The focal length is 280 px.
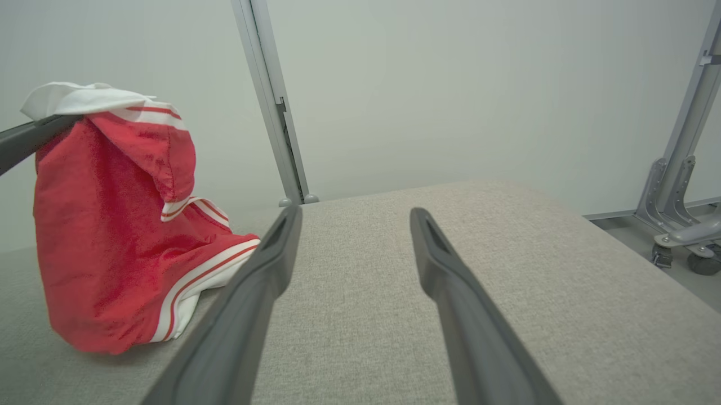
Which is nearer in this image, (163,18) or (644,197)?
(163,18)

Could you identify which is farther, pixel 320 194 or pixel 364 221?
pixel 320 194

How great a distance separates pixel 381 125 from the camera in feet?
2.162

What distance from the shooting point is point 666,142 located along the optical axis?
0.694 metres

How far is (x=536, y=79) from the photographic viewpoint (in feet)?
2.020

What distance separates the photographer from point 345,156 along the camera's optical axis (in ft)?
2.274

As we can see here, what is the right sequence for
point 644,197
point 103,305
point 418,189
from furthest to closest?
point 644,197, point 418,189, point 103,305

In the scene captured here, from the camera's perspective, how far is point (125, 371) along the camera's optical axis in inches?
8.25

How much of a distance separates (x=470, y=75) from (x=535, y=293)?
21.00 inches

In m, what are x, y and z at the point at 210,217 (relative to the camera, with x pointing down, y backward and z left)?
(0.019, -0.285, 0.154)

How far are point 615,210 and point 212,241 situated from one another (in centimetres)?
104.4

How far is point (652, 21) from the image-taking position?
558 mm

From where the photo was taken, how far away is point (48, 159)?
18.1cm

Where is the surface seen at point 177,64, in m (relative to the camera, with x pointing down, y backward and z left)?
(-0.289, -0.579, 0.388)

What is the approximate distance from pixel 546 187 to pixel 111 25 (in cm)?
109.5

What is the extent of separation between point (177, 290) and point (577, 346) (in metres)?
0.322

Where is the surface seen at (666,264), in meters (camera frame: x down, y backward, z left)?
(0.152, -0.602, -0.717)

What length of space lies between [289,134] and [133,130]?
47.4cm

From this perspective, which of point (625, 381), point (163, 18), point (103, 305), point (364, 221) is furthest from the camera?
point (163, 18)

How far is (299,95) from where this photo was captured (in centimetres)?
62.2

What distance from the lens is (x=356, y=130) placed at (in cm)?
66.4

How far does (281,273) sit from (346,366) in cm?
15.3

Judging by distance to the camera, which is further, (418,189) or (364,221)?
(418,189)
